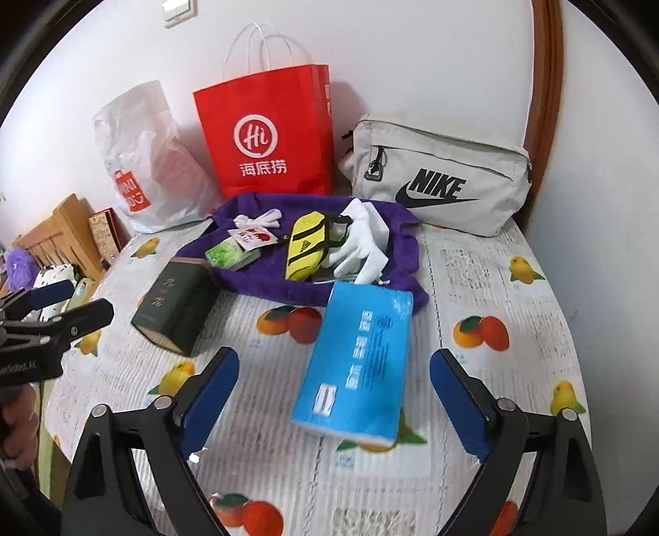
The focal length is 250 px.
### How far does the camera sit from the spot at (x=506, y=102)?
The depth is 36.9 cm.

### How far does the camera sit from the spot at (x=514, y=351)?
The depth is 25.7 cm.

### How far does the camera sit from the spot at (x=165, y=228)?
The depth is 46.6 cm.

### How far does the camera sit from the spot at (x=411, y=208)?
The depth is 41.5 cm.

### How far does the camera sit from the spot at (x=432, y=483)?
The depth is 17.2 cm.

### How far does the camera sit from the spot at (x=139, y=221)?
The depth is 44.7 cm.

